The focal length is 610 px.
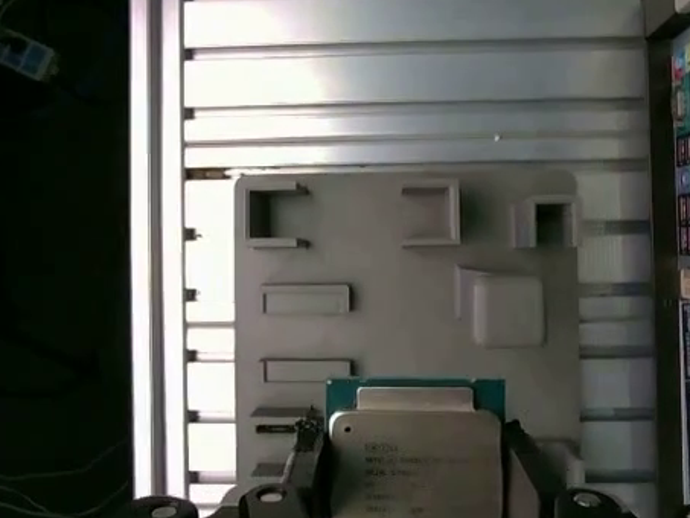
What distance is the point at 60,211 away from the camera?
1237 mm

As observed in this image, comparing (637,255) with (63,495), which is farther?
(63,495)

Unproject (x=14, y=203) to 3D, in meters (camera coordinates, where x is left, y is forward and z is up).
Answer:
(0.671, 1.241, 0.113)

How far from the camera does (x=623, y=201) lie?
0.375 m

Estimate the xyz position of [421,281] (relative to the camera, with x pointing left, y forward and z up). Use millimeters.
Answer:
(-48, 381, -14)

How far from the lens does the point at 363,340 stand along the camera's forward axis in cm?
38.4

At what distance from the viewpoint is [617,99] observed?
376 millimetres

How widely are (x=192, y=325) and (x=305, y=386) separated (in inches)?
3.37

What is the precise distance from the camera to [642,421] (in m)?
0.378

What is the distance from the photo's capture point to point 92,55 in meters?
1.229

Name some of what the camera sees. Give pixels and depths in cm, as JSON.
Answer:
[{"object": "grey fixture plate", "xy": [387, 243], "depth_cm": 38.2}, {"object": "cpu", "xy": [415, 486], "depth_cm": 15.1}]

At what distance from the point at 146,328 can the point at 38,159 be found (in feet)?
3.287

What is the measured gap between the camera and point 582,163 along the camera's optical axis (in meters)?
0.378

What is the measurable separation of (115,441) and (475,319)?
3.876 feet

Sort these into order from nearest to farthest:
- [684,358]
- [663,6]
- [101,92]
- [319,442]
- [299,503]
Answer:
[299,503]
[319,442]
[663,6]
[684,358]
[101,92]

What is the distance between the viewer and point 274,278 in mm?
389

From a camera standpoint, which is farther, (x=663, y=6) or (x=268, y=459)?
(x=268, y=459)

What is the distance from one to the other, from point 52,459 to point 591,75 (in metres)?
1.275
